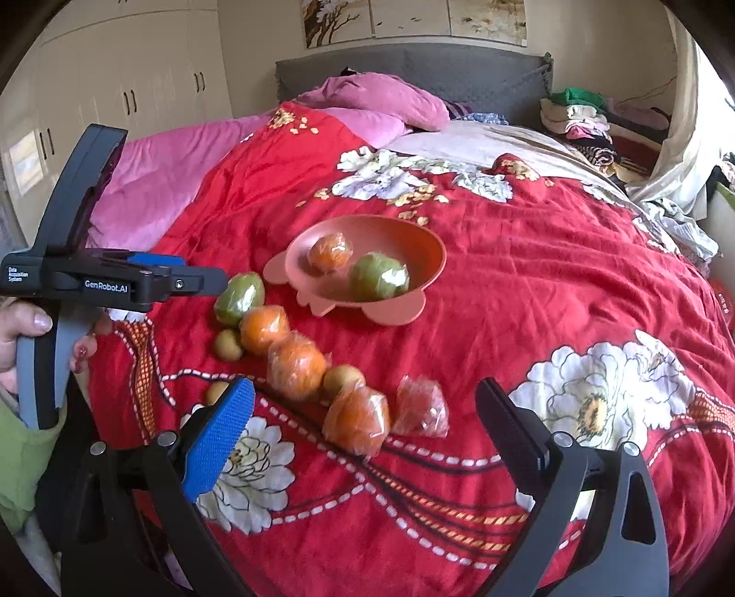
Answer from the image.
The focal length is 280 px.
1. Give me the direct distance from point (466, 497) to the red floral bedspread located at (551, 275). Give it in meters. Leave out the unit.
0.214
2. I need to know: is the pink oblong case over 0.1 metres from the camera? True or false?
Can't see any pink oblong case.
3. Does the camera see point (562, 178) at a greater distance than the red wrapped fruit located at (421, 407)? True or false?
True.
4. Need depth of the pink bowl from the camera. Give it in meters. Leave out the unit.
0.261
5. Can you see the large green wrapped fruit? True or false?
True.
